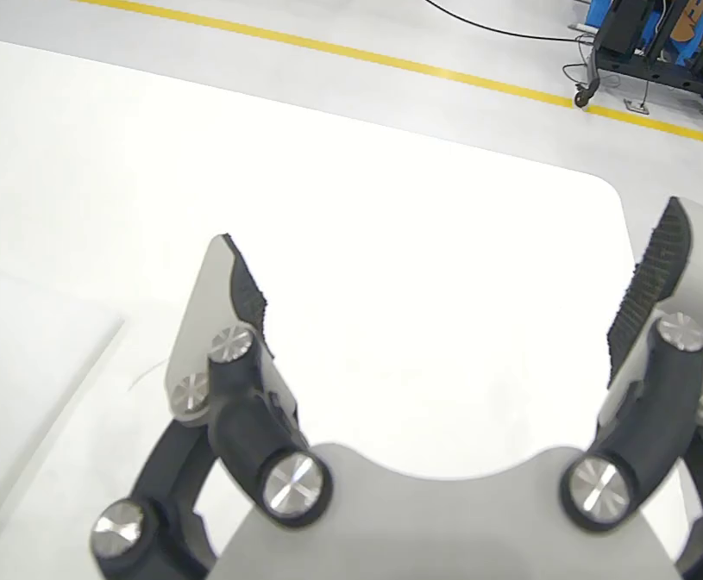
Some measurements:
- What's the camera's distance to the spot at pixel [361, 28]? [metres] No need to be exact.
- ~1.94 m
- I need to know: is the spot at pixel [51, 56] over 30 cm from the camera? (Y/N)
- Y
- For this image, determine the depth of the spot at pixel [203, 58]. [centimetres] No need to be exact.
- ~172 cm
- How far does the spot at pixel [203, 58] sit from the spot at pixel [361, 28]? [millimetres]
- ~799 mm
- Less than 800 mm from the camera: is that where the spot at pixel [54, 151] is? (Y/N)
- Y
